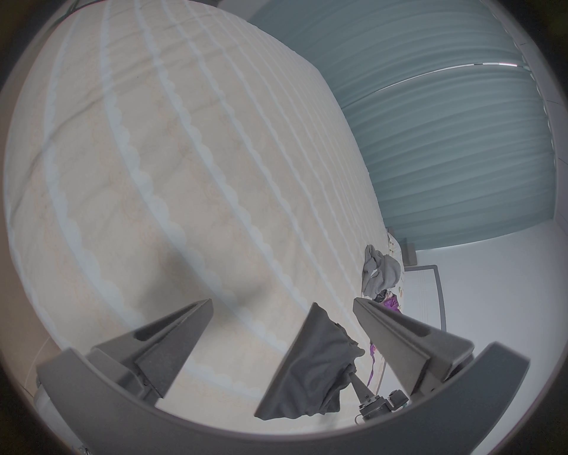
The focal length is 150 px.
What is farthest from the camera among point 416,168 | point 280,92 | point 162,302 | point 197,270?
point 416,168

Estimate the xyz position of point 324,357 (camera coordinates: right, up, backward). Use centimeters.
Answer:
(7.9, -24.6, -23.2)

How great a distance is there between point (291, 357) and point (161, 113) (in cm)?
36.3

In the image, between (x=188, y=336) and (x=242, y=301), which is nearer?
(x=188, y=336)

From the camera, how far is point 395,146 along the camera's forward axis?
1082 mm

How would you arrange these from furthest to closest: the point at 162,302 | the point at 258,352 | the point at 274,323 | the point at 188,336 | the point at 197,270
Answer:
the point at 274,323
the point at 258,352
the point at 197,270
the point at 162,302
the point at 188,336

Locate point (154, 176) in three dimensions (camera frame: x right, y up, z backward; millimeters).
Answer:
(-121, 48, -113)

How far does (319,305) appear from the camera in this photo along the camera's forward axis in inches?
10.28

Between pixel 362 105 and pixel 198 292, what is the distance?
1.648 meters

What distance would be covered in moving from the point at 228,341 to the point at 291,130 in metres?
0.382

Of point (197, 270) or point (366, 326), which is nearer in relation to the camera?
point (366, 326)

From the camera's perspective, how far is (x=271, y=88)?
0.278m

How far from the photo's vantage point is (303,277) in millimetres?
250

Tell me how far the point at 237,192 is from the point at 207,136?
0.265ft

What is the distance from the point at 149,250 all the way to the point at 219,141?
15.0cm

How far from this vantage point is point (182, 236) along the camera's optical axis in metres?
0.128

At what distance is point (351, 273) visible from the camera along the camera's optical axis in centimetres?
40.9

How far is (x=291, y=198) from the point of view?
0.260 meters

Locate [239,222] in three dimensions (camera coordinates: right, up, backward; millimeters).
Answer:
(-53, 6, -178)

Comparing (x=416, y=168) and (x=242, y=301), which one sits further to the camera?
(x=416, y=168)

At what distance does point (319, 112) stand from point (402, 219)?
1.492m

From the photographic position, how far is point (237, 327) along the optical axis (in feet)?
0.494

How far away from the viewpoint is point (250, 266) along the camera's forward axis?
0.179m
